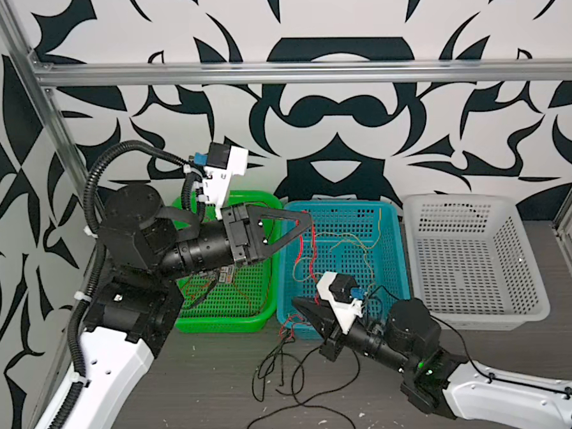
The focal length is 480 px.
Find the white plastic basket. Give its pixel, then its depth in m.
(474, 260), 1.163 m
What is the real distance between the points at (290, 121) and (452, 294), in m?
0.529
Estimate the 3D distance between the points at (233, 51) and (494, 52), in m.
0.513
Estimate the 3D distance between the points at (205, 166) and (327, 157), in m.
0.611
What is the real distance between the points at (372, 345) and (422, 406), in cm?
10.7
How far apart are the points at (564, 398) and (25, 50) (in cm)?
107.0
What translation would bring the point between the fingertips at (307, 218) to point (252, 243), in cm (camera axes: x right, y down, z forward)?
-6.3, 3.3, -3.1
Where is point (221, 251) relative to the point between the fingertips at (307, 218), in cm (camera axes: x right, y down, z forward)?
-9.7, 4.3, -3.8
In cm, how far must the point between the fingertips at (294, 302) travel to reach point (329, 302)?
11.3
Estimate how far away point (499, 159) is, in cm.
115.2
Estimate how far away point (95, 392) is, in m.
0.452
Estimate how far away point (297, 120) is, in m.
1.049
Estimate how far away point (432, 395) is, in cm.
64.9
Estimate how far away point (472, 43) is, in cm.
94.0
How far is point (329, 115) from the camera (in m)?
1.061
